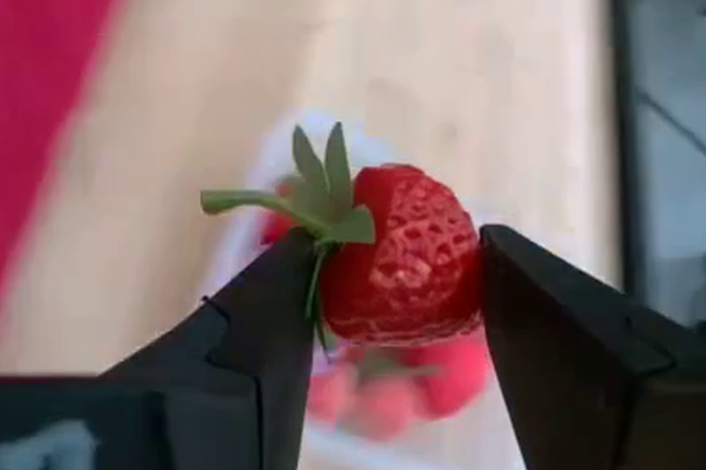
How far apart are the fingertips and the red toy strawberry @ 403,257?

The red toy strawberry @ 403,257 is located 1.7 cm from the end effector's fingertips.

